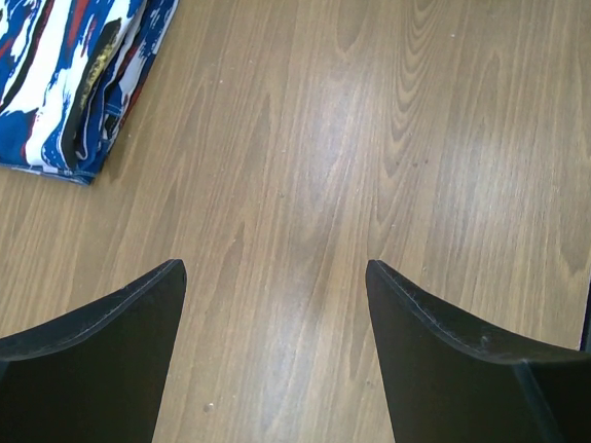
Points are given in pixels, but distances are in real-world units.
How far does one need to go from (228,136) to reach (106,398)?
13.68 inches

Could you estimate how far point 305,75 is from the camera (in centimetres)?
40.8

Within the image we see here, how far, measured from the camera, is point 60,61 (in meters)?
0.40

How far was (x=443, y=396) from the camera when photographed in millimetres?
77

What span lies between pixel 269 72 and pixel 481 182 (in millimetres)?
235

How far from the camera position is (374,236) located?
378 mm

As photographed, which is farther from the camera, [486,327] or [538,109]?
[538,109]

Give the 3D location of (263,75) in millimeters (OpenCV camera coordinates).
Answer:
(-33, -151, 414)

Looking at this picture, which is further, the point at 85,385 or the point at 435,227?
the point at 435,227

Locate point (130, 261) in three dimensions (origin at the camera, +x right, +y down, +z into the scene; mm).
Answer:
(-169, 41, 408)

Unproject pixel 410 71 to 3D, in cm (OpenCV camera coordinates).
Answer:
(11.3, -14.8, 39.4)

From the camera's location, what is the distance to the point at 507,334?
0.270ft

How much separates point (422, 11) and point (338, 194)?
8.06 inches

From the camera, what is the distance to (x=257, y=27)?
16.64 inches

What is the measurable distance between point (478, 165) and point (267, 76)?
22.5 cm

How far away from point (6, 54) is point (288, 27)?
0.29 meters

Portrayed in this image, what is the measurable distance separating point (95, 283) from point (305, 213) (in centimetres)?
22.8

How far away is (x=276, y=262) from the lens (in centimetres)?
38.7

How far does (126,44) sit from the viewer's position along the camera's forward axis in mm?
390

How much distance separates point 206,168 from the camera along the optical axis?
409mm

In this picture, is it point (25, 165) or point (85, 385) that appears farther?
point (25, 165)
